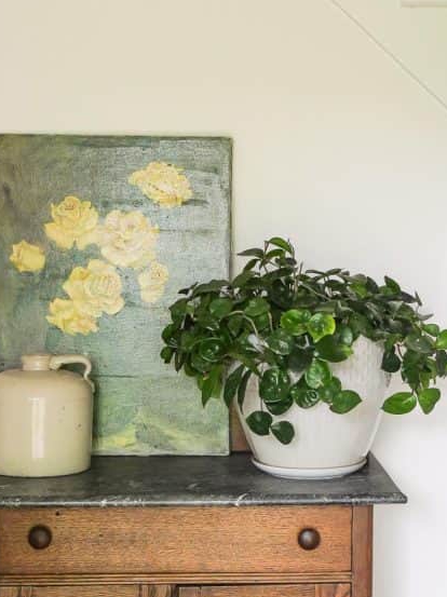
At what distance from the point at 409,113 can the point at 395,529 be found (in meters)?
0.88

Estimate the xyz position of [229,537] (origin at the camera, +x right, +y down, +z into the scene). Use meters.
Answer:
(0.01, 0.43, 2.21)

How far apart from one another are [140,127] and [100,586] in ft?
3.08

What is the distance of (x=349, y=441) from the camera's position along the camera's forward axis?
2252 mm

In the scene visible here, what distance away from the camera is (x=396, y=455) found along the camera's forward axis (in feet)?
8.58

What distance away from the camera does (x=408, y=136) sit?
101 inches

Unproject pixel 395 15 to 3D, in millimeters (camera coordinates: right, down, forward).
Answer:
(355, -582, 2543)

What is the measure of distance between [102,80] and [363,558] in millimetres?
1108

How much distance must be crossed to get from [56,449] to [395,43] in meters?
1.08

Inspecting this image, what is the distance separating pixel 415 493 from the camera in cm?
262

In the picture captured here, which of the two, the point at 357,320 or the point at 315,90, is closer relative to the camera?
the point at 357,320

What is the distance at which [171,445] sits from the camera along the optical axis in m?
2.56

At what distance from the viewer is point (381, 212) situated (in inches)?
102

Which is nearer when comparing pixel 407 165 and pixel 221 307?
pixel 221 307

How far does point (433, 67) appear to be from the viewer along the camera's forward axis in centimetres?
255

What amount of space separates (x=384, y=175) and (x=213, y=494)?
2.66 feet

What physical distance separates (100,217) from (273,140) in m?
0.39

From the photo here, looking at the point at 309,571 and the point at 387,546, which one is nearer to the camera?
the point at 309,571

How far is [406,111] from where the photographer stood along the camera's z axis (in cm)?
257

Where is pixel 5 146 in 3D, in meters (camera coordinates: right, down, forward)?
(-0.44, -0.31, 2.56)

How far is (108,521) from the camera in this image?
2210 mm
